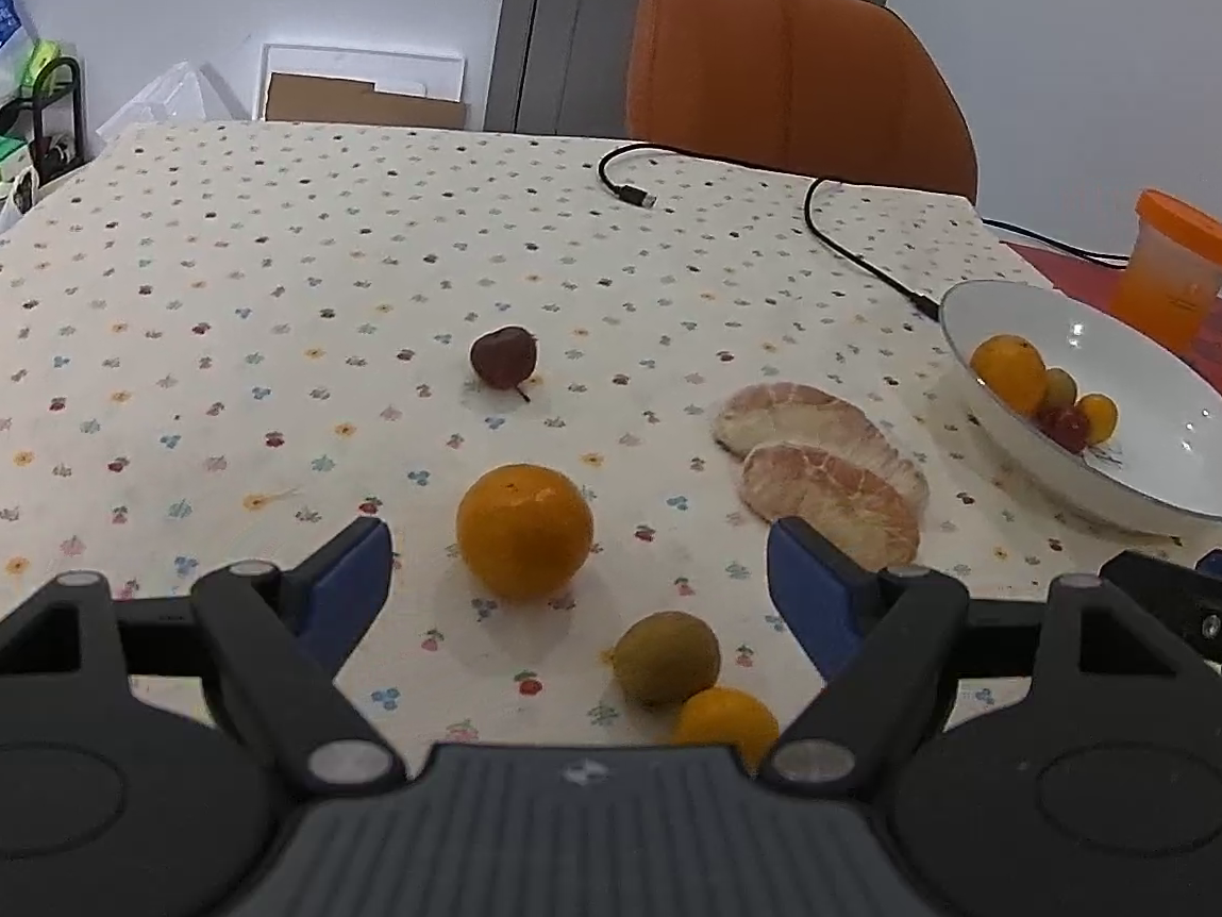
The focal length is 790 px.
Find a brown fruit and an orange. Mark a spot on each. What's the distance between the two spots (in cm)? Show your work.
Brown fruit: at (505, 355), depth ≈ 29.7 cm
Orange: at (523, 518), depth ≈ 20.6 cm
Gap in the image plane ≈ 4.4 cm
Depth gap = 29.7 − 20.6 = 9.1 cm
Straight-line distance = √(gap in the image plane² + depth gap²) = √(4.4² + 9.1²) = 10.1 cm
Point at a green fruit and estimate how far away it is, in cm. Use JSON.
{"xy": [665, 657], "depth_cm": 18.8}
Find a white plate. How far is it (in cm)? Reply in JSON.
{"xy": [1178, 466], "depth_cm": 32.8}
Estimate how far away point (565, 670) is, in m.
0.20
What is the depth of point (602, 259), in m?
0.42
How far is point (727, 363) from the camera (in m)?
0.35
